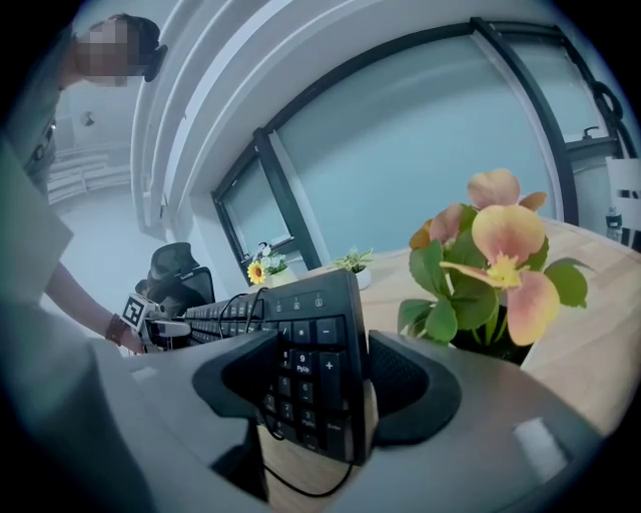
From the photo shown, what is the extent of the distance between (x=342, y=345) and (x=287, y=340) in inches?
1.65

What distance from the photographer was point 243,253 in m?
1.505

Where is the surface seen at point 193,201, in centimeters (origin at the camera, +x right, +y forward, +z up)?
(-127.3, 120.9, 54.1)

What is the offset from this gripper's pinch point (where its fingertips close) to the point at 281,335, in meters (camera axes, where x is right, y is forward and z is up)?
(-0.023, 0.001, -0.009)

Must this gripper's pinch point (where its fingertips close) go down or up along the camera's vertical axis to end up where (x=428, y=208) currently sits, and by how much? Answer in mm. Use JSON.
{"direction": "up", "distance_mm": 295}

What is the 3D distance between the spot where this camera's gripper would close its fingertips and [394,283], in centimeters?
25.1

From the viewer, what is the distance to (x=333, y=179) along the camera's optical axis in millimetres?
864

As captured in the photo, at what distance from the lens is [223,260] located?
4.536ft

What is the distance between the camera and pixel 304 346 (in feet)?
0.328

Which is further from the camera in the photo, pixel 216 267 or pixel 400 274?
pixel 216 267

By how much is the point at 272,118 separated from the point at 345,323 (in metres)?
1.288

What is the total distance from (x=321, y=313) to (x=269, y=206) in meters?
1.216

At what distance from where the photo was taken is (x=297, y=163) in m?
0.934

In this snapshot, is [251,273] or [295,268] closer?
[251,273]

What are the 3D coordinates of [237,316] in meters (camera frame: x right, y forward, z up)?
(-0.082, 0.133, -0.060)

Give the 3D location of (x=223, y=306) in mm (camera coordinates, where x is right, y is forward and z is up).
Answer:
(-111, 151, -57)

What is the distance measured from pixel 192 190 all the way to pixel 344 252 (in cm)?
152.3

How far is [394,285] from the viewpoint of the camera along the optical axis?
29.2cm

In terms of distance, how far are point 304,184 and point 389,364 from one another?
105.7 cm

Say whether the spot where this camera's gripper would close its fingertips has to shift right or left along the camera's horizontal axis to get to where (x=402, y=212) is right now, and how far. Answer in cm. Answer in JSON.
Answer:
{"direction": "right", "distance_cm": 44.4}

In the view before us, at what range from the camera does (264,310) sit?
12.2cm

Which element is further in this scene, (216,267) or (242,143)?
(216,267)

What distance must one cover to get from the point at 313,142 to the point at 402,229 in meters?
0.758

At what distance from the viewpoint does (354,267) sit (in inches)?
12.67

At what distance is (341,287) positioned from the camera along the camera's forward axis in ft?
0.333

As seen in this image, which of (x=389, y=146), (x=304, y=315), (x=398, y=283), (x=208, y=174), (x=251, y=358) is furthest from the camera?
(x=208, y=174)

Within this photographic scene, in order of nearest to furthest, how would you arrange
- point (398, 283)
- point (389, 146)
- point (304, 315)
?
point (304, 315)
point (398, 283)
point (389, 146)
